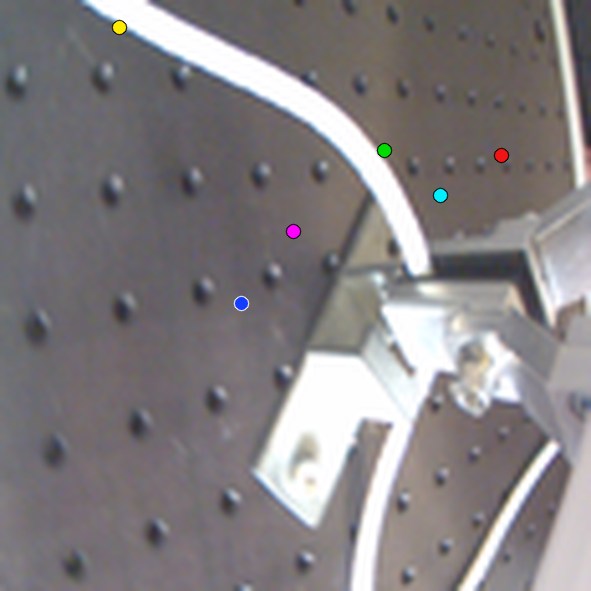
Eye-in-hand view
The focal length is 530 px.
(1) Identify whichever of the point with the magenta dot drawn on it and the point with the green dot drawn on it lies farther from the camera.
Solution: point with the green dot drawn on it
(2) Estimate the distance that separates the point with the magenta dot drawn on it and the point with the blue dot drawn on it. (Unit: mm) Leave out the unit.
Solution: 26
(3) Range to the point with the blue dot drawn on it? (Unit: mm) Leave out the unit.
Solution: 164
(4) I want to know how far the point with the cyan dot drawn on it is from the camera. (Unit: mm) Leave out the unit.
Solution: 222
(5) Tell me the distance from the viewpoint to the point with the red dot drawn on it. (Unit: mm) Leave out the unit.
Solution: 253
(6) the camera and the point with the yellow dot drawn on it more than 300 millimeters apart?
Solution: no
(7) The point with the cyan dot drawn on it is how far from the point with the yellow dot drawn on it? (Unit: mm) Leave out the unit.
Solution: 141
